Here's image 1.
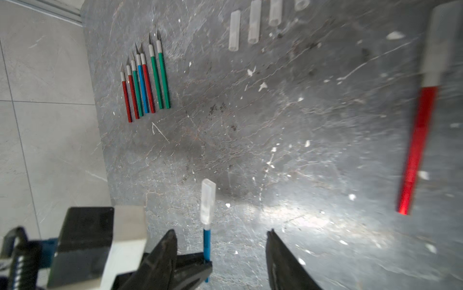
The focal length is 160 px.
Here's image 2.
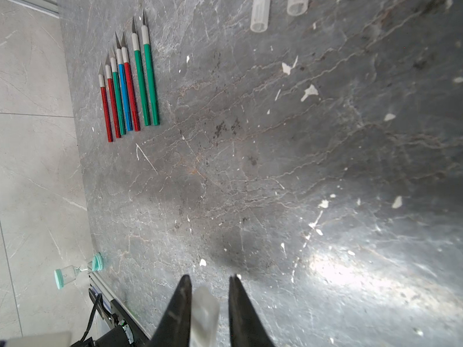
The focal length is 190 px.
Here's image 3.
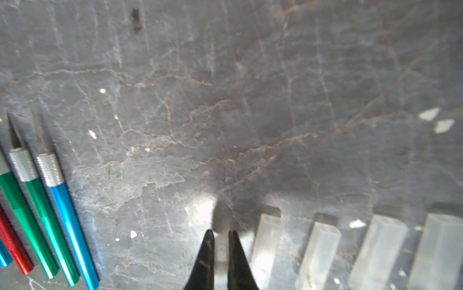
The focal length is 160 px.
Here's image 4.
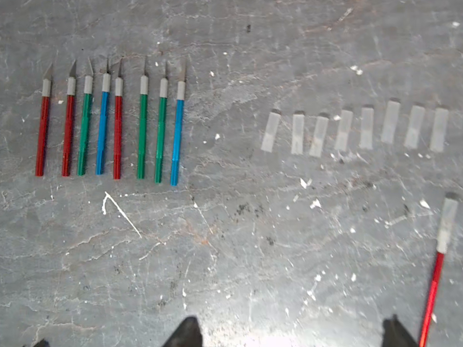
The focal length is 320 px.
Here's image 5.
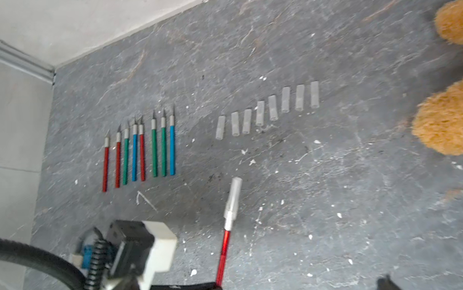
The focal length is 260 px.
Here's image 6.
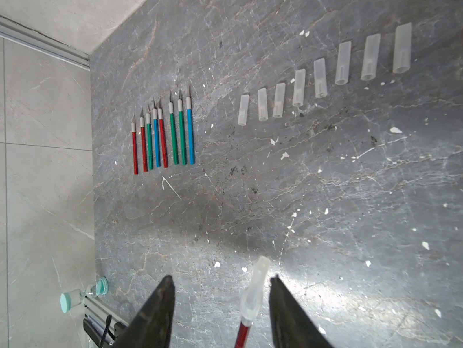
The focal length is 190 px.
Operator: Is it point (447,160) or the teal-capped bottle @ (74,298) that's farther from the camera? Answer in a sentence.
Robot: Of the two, point (447,160) and the teal-capped bottle @ (74,298), the farther is the teal-capped bottle @ (74,298).
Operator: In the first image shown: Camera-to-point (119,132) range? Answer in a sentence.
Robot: Point (119,132) has a depth from the camera of 46.1 centimetres.
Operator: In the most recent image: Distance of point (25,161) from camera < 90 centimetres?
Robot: Yes
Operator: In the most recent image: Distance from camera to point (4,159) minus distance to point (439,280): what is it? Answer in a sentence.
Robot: Point (4,159) is farther from the camera than point (439,280) by 30.2 centimetres.
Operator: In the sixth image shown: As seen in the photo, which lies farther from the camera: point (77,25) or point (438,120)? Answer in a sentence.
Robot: Between point (77,25) and point (438,120), the one lying at greater depth is point (77,25).
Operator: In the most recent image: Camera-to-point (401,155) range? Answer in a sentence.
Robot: Point (401,155) appears at a camera distance of 19.9 centimetres.
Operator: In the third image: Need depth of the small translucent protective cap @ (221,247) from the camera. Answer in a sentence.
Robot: Measured from the camera, the small translucent protective cap @ (221,247) is 10.0 centimetres away.
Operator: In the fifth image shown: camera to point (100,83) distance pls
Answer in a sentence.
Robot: Along the camera's viewing axis, point (100,83) is 68.0 centimetres out.
